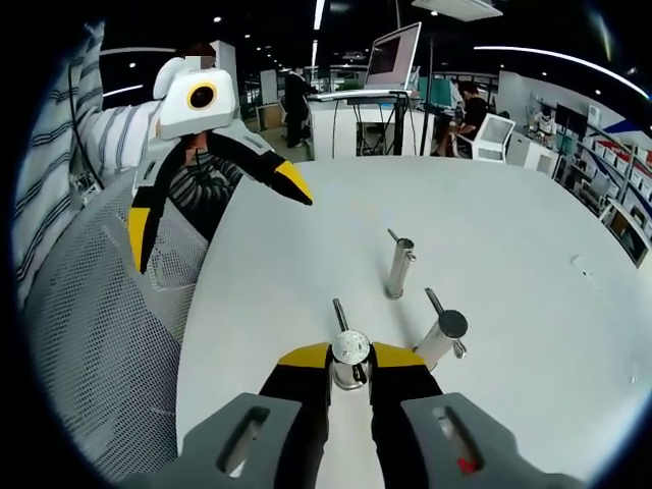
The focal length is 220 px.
How do point (x=487, y=250) and point (x=251, y=351) compare, which is closer to the camera?
[a] point (x=487, y=250) [b] point (x=251, y=351)
-> b
How do point (x=492, y=330) and point (x=172, y=241) compare, which is closer to the camera?
[a] point (x=492, y=330) [b] point (x=172, y=241)
-> a
Depth of point (x=443, y=366) from the viewer?
[a] 20.2 centimeters [b] 28.8 centimeters [c] 9.9 centimeters [d] 14.2 centimeters
-> d
Compute the depth of point (x=507, y=365) in camera coordinates.
[a] 6.7 centimeters [b] 12.8 centimeters
-> b
distance camera point (x=396, y=344)
[a] 8.8 centimeters [b] 29.4 centimeters [c] 16.1 centimeters
-> c
If you stretched a string from point (x=492, y=330) straight to point (x=172, y=241), how long would it be?
[a] 37.7 centimeters [b] 24.4 centimeters [c] 58.2 centimeters [d] 15.8 centimeters
-> a
